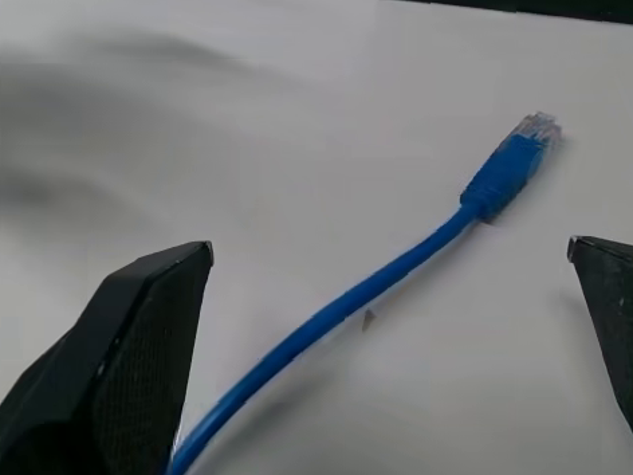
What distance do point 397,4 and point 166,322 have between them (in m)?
0.20

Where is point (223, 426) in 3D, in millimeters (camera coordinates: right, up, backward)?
(-20, -41, -118)

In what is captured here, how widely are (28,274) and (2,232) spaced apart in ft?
0.08

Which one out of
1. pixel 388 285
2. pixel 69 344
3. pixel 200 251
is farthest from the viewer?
pixel 388 285

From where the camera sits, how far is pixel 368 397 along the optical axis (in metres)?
0.12

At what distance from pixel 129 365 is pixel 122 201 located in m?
0.12

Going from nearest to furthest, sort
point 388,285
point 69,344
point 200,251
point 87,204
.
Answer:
point 69,344, point 200,251, point 388,285, point 87,204

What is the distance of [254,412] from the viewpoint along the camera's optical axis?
124 mm

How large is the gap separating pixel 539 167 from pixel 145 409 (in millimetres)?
135

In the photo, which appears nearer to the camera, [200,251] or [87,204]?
[200,251]

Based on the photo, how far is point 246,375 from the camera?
121 millimetres

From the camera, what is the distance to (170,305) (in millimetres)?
82

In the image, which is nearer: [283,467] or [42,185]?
[283,467]

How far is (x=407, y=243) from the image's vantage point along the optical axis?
150 millimetres

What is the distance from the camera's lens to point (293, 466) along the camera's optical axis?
11.4cm

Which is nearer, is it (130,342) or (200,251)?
(130,342)

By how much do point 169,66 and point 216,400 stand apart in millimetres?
154

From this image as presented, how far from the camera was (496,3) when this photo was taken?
0.22 meters

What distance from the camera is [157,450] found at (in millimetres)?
76

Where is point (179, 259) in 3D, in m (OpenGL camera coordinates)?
(-0.022, -0.004, -0.088)

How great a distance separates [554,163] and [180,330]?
0.418ft

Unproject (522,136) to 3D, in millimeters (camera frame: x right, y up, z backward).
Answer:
(63, 31, -159)

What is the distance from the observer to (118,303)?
2.82 inches
